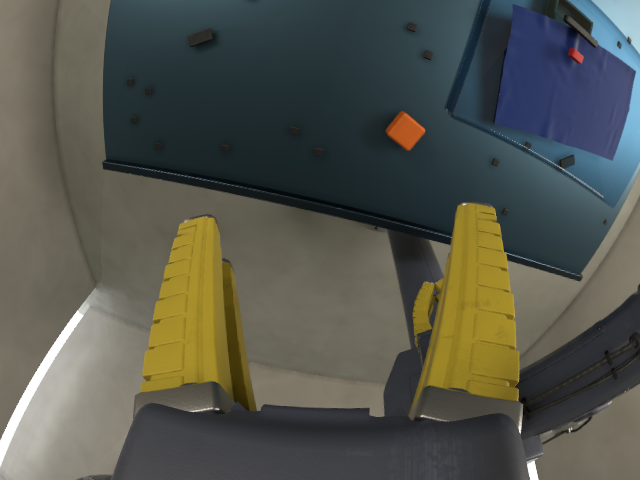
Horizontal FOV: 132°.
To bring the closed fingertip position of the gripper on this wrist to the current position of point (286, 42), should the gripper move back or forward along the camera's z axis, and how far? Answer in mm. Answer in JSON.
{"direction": "forward", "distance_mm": 294}

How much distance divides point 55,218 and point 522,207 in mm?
2857

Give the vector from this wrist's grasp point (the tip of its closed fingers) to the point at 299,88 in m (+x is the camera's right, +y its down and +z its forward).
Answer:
(-0.049, -0.299, 0.346)

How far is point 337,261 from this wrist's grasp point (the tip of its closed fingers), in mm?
1654

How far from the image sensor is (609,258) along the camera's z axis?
152.0cm

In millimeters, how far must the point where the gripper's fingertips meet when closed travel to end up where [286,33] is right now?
492

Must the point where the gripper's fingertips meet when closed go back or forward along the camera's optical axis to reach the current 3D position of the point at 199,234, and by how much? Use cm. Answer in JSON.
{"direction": "back", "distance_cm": 2.4}

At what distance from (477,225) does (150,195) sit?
1943 millimetres

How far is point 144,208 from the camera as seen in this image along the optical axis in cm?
166.8

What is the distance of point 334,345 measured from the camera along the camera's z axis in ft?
7.614

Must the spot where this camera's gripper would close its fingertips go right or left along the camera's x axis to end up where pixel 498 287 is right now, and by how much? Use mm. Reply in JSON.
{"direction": "right", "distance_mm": 48}

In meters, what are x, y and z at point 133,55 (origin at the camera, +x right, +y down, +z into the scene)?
(-0.430, -0.426, 0.441)

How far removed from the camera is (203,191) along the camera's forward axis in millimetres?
1572

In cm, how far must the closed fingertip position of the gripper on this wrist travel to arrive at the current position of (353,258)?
163.9

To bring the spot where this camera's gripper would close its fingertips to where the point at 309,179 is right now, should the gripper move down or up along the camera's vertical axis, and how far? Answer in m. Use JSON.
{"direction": "up", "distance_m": 0.134}

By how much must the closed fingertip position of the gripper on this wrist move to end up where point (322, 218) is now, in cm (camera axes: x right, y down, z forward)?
(0.6, -12.6, 147.5)

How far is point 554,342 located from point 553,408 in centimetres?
295.4

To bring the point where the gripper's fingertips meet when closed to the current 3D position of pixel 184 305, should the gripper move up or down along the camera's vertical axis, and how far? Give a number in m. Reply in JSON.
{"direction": "down", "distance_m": 0.021}

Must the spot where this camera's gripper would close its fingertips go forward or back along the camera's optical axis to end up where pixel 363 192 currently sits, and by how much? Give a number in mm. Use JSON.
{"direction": "forward", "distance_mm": 464}

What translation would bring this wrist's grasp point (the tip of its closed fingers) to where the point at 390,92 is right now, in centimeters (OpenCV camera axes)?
(13.0, -29.0, 33.6)
